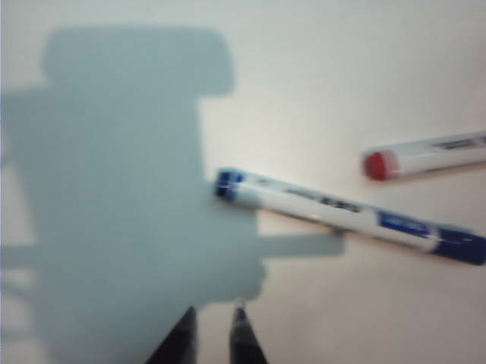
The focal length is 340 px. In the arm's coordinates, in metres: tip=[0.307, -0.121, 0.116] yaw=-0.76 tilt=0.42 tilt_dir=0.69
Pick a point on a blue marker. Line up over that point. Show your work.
Blue marker: at (342, 216)
Where the gripper would land: (222, 240)
Offset right in the image: about 0.058 m
Offset up in the image: about 0.016 m
Image right, in the arm's axes = (cos(yaw), sin(yaw)) = (cos(-0.76), sin(-0.76)) = (0.725, -0.689)
Image up, in the arm's axes = (-sin(yaw), cos(yaw)) = (0.689, 0.725)
Move = offset right * image right + offset up * image up = 0.058 * (0.725, -0.689) + 0.016 * (0.689, 0.725) = (0.053, -0.028) m
Goal = tip + move = (0.307, -0.121) + (0.053, -0.028) = (0.360, -0.149) m
Distance to move = sqrt(0.053^2 + (-0.028)^2) = 0.060 m
Lined up already (within 0.02 m)? 0.060 >= 0.02, so no
